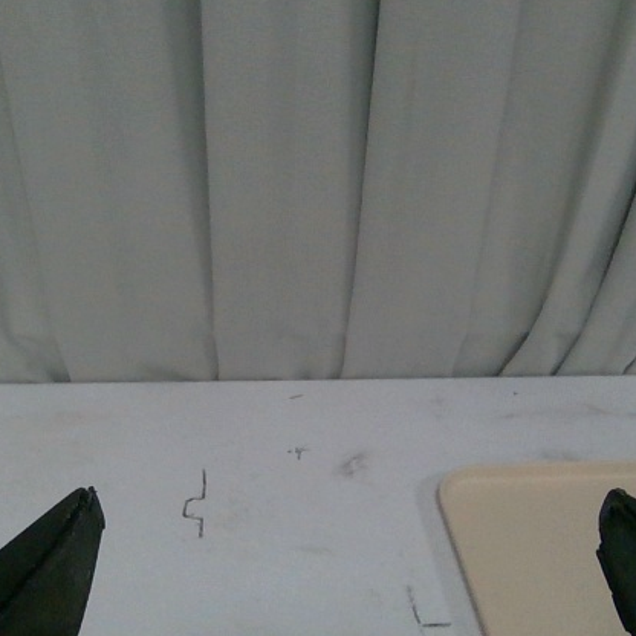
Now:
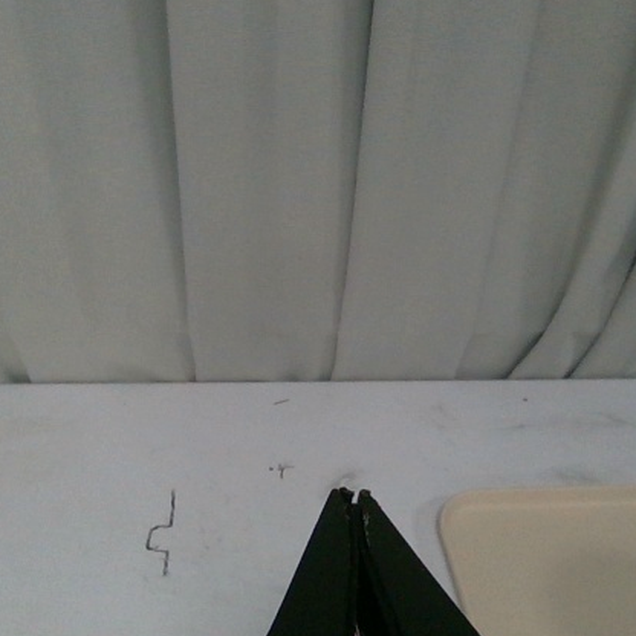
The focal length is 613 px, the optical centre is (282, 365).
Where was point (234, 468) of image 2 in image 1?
[256, 451]
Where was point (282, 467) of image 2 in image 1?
[298, 450]
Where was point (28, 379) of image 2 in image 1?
[68, 379]
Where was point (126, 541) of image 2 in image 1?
[164, 511]
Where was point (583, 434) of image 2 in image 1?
[566, 422]
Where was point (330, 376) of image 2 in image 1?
[340, 374]
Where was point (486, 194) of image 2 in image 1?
[474, 209]
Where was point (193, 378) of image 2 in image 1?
[216, 377]
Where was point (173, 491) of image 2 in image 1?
[204, 470]
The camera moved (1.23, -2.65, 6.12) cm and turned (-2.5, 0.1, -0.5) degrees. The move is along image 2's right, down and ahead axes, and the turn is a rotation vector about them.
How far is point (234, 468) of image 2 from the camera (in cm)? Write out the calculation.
In image 1: (256, 451)
Lens distortion: small
Without the rotation = (256, 451) rotated by (2.5, -0.1, 0.5) degrees = (254, 424)
Disparity in y = 424 - 468 = -44 px
Pixels from centre = 424 - 365 = 59 px
Depth = (focal length * move down - pixels from centre * move ahead) / disparity = (613 * (-2.65) - 59 * 6.12) / (-44) = (-1624.45 - 361.08) / (-44) = -1985.53 / (-44) = 45.1 cm
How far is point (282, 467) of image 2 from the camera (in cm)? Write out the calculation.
In image 1: (298, 450)
Lens distortion: small
Without the rotation = (298, 450) rotated by (2.5, -0.1, 0.5) degrees = (296, 423)
Disparity in y = 423 - 467 = -44 px
Pixels from centre = 423 - 365 = 58 px
Depth = (focal length * move down - pixels from centre * move ahead) / disparity = (613 * (-2.65) - 58 * 6.12) / (-44) = (-1624.45 - 354.96) / (-44) = -1979.41 / (-44) = 45.0 cm
